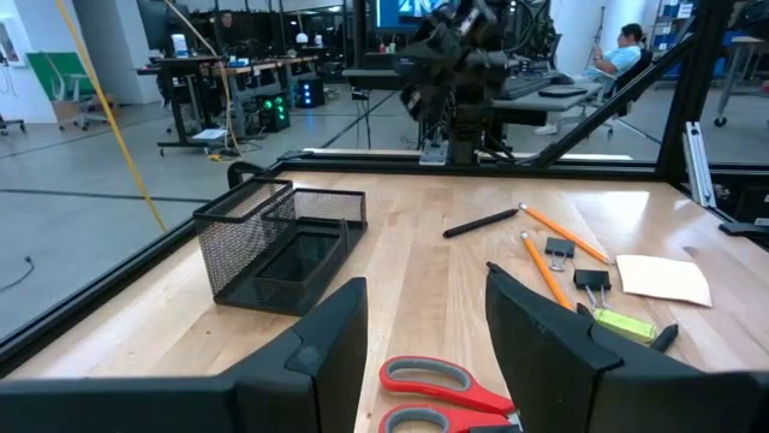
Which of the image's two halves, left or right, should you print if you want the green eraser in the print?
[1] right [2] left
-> [1] right
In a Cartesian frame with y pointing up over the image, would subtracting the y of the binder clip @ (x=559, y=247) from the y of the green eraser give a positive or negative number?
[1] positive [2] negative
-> [2] negative
